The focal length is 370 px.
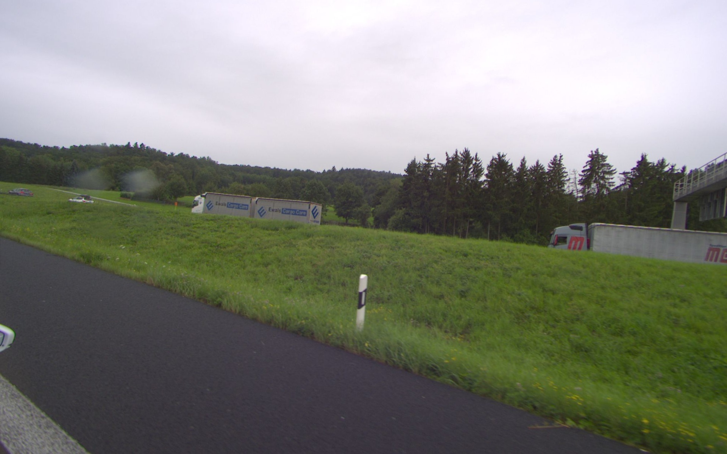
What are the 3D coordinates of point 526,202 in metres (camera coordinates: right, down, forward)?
(27.17, -5.58, 62.86)

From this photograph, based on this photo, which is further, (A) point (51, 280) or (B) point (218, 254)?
(B) point (218, 254)

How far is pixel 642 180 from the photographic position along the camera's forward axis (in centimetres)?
6630

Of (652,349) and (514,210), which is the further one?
(514,210)

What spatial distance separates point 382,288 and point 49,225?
18.2m

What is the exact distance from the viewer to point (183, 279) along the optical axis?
7.62 meters

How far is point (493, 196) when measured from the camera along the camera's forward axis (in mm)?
63446

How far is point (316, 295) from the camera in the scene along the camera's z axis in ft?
30.2

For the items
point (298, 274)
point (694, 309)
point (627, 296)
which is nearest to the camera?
point (694, 309)

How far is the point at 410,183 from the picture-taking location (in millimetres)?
73183

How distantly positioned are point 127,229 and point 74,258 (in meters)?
8.39

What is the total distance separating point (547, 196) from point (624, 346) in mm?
66121

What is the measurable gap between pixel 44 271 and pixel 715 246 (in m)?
34.6

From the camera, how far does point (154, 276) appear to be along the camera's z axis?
7780 millimetres

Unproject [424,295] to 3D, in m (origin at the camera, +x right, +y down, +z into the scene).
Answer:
(1.44, 1.37, 9.10)

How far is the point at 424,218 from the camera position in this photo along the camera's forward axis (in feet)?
205

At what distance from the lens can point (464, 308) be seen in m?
8.47

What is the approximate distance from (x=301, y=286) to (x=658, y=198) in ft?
261

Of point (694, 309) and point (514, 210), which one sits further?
point (514, 210)

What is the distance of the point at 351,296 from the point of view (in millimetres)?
9246

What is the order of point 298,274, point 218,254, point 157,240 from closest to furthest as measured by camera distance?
point 298,274 < point 218,254 < point 157,240

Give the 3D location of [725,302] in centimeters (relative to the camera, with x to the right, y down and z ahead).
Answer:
(797, 140, 826)

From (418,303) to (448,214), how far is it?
5526 centimetres
